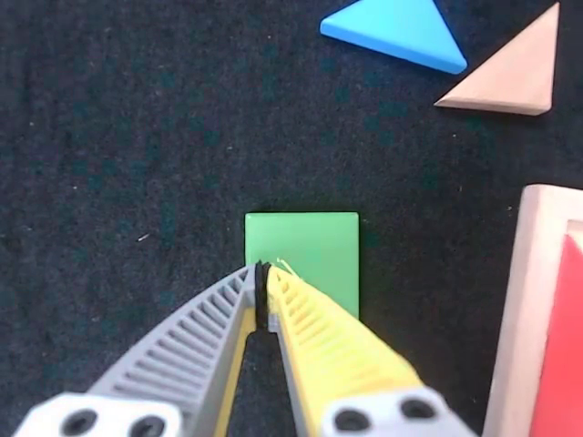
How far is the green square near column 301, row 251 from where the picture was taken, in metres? about 0.127m
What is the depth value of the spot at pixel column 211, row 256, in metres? about 0.133m
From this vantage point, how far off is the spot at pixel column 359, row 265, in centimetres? about 13.5cm
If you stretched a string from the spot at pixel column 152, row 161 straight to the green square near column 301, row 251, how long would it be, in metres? about 0.055m
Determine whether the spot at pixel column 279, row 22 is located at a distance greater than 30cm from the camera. no
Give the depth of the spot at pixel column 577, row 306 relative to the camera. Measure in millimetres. about 127mm
